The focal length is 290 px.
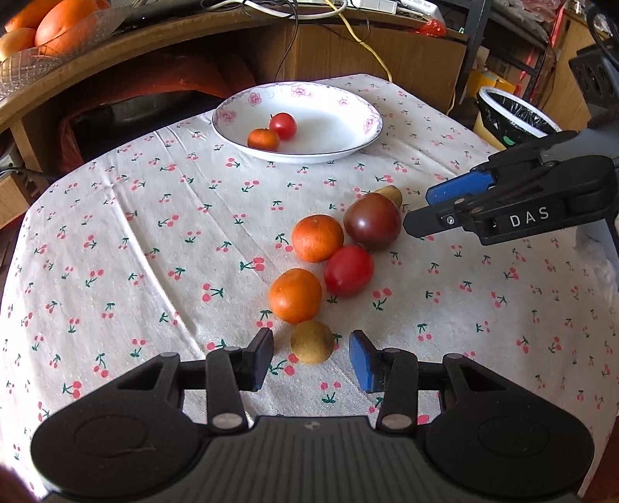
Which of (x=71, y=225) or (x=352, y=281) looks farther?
(x=71, y=225)

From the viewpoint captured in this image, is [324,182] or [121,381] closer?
[121,381]

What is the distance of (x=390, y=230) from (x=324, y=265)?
5.1 cm

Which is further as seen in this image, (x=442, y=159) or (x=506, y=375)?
(x=442, y=159)

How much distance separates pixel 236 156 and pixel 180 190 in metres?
0.07

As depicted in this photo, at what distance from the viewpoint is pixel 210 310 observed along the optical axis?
6.70 inches

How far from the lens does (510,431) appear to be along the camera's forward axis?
46mm

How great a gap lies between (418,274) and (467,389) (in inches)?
5.56

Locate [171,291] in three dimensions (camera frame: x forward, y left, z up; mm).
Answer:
(175, 92, -15)

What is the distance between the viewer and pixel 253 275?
189 mm

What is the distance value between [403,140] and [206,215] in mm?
239

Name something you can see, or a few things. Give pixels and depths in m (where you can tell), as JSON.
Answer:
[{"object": "dark tomato", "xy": [372, 226], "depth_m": 0.189}, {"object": "black liner", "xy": [497, 122], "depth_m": 0.463}, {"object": "white flowered plate", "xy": [348, 142]}, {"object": "red tomato", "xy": [283, 126], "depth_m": 0.261}]

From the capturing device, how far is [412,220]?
175mm

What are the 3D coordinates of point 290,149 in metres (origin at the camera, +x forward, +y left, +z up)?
(0.268, 0.021, 0.118)

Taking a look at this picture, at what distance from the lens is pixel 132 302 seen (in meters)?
0.17

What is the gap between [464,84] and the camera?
0.55 m

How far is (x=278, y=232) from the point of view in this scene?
213 millimetres

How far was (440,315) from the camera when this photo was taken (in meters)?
0.18
